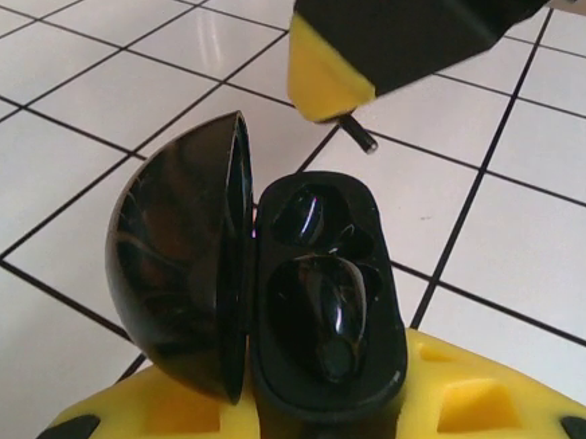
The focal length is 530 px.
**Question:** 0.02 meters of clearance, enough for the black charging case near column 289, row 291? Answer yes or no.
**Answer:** No

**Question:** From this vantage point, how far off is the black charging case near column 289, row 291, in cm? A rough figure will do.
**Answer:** 7 centimeters

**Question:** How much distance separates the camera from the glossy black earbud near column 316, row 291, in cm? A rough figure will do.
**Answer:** 6 centimeters

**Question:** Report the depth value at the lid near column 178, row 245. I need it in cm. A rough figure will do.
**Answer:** 6 centimeters

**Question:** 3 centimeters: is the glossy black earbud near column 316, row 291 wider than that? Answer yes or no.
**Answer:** No

